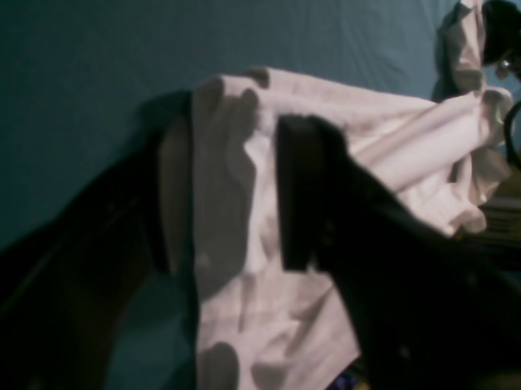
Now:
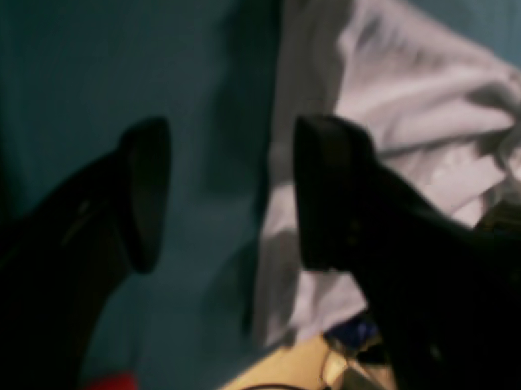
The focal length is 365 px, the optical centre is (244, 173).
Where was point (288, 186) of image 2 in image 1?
[221, 294]
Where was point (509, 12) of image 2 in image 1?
[436, 56]
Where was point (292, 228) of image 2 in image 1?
[228, 337]
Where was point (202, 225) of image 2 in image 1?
[124, 363]
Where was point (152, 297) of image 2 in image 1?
out of view
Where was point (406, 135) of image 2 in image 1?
hidden
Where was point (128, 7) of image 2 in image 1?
[5, 167]
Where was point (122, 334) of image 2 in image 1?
out of view
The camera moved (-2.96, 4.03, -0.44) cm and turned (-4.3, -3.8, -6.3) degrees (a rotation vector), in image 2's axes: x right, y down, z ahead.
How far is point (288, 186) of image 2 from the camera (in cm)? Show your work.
Same point in image 1: (221, 294)
Lens distortion: small
Without the rotation = (221, 294) rotated by (4.3, 3.8, 6.3) degrees = (234, 262)
Shift in y = 262 - 186 = 76 px
Pixels from centre = 262 - 173 = 89 px
Depth = (focal length · move down - pixels from centre · move ahead) / shift = (365 · 4.03 - 89 · (-0.44)) / 76 = (1470.95 - (-39.16)) / 76 = 1510.11 / 76 = 19.9 cm
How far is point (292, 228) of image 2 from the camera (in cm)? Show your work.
Same point in image 1: (228, 337)
Lens distortion: small
Without the rotation = (228, 337) rotated by (4.3, 3.8, 6.3) degrees = (236, 303)
Shift in y = 303 - 228 = 75 px
Pixels from centre = 303 - 173 = 130 px
Depth = (focal length · move down - pixels from centre · move ahead) / shift = (365 · 4.03 - 130 · (-0.44)) / 75 = (1470.95 - (-57.2)) / 75 = 1528.15 / 75 = 20.4 cm
